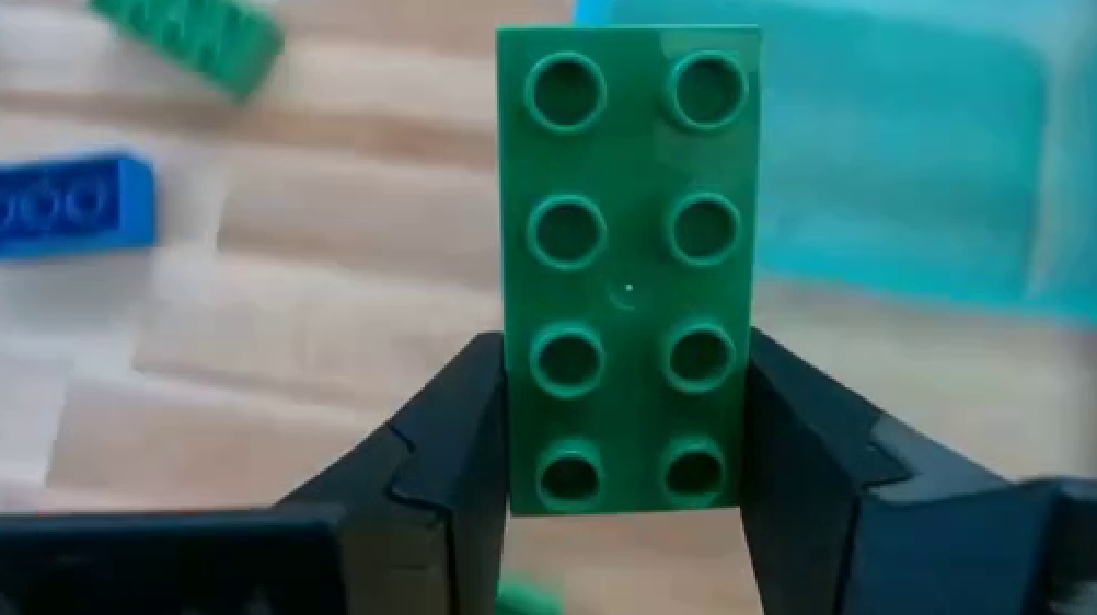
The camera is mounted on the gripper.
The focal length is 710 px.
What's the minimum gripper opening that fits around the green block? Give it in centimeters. about 3.0cm
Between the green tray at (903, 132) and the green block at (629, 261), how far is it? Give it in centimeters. about 22.5cm
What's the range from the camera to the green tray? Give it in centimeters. about 26.7cm
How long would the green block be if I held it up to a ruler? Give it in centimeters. about 6.0cm
